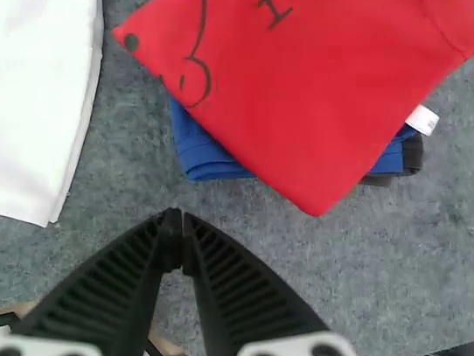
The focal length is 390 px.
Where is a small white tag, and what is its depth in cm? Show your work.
Position in the image: (422, 119)
Endpoints: (411, 112), (434, 127)
Size in pixels = √((434 - 411)² + (127 - 112)²) = 27 px
Real size ≈ 1.6 cm
Depth = focal length · real size / size in pixels = 390 · 1.6 / 27 = 23.1 cm
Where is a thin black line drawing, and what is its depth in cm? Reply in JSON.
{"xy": [205, 7], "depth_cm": 19.9}
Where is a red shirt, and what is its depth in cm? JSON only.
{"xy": [333, 96], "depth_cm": 21.3}
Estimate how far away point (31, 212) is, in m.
0.228
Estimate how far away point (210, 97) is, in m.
0.202
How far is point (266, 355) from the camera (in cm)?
7.4
